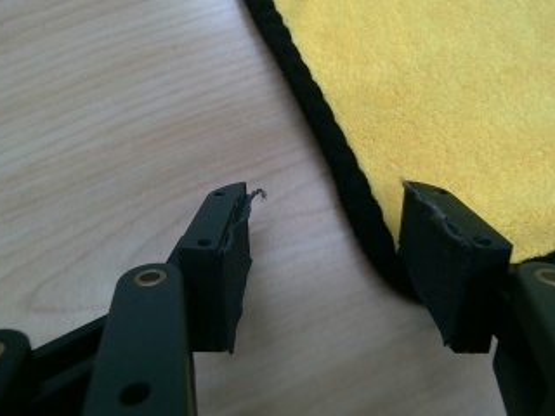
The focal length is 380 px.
closest to cam between the point at (420, 99) and the point at (264, 333)? point at (264, 333)
Is the point at (203, 32) or is the point at (120, 248) the farther one from the camera? point at (203, 32)
What's the distance from my viewpoint to the yellow cloth at (474, 96)? [m] Number only. 0.132
How far away does the point at (14, 87) sit from the point where this was shot? [m] Number only. 0.140
